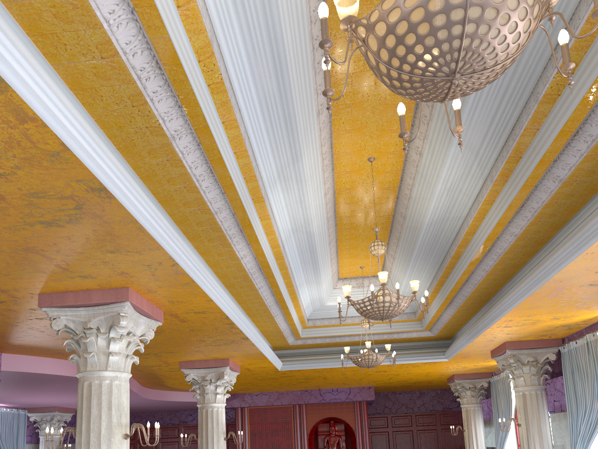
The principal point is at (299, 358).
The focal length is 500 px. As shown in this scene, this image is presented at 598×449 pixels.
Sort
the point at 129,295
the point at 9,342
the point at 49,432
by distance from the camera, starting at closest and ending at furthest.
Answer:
the point at 129,295
the point at 9,342
the point at 49,432

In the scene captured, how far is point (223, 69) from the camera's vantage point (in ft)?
12.1

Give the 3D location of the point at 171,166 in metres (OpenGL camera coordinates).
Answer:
(-1.07, 1.61, -4.18)

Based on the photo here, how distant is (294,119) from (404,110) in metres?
2.43

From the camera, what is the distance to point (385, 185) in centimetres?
694

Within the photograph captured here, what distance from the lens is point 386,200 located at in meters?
7.36

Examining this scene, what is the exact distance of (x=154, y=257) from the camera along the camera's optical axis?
15.3 ft

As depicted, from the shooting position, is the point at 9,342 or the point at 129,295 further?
the point at 9,342

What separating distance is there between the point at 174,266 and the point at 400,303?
2.52 meters

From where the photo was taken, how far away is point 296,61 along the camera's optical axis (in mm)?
4097

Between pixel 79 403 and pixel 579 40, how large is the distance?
5.62 m

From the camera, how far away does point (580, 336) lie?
893cm

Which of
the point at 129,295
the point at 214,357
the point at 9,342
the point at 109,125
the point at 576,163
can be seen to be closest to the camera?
the point at 109,125

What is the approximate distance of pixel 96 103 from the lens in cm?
339

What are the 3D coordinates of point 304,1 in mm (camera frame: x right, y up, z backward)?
(41, 2659, -3722)

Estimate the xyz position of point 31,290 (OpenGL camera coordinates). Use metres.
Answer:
(-2.92, 0.74, -5.45)

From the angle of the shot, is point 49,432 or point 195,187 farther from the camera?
point 49,432

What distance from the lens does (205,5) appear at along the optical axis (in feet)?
10.5

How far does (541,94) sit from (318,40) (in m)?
1.88

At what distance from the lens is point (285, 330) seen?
34.6 feet

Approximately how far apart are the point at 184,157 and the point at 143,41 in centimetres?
112

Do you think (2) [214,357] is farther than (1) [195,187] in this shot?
Yes

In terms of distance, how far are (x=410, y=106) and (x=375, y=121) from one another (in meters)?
0.41
